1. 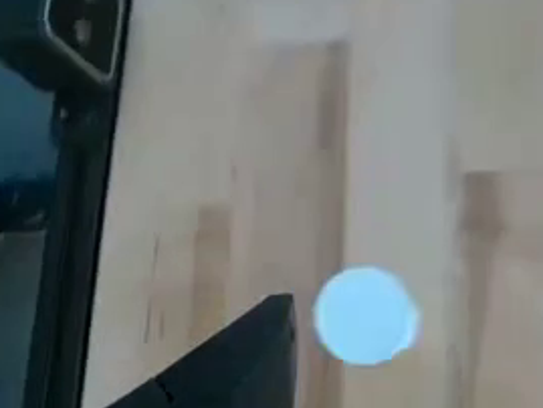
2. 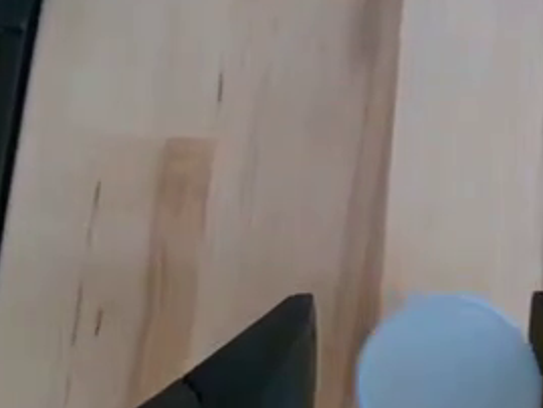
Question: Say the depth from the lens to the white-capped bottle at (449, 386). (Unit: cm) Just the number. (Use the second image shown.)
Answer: 9.0

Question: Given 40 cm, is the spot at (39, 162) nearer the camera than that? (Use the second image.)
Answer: Yes.

